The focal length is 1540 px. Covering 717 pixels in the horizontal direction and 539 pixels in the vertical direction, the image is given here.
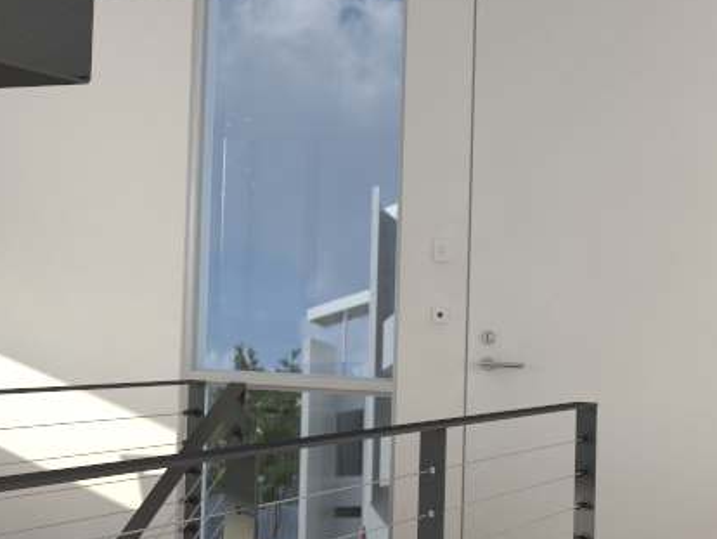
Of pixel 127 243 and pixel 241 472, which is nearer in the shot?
pixel 241 472

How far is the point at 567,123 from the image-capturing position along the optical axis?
15.2 ft

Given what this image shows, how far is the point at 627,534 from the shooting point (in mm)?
4514

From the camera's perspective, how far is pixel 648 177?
4523 mm

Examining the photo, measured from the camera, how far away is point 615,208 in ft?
15.0

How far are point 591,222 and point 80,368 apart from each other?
6.21ft

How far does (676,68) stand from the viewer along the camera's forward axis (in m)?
4.50

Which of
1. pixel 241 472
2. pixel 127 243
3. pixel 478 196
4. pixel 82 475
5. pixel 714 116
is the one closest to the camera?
pixel 82 475

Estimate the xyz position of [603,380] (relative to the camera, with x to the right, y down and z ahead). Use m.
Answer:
(0.72, 0.33, 4.56)

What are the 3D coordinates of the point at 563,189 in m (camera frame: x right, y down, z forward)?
(0.61, -0.24, 4.63)

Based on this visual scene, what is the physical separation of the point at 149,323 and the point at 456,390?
3.74ft

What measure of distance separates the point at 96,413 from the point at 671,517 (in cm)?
201

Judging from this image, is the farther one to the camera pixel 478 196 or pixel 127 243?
pixel 127 243

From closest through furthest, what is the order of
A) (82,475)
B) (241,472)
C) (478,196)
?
1. (82,475)
2. (241,472)
3. (478,196)

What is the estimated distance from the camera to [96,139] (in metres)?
5.36

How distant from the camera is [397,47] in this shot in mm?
4959

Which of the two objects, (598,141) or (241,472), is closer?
(241,472)

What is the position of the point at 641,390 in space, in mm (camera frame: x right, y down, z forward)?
(822, 352, 4510)

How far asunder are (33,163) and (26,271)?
0.39 meters

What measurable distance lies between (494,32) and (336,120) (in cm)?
62

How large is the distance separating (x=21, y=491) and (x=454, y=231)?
6.14ft

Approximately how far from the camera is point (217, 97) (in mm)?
5238

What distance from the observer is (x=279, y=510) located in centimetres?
511
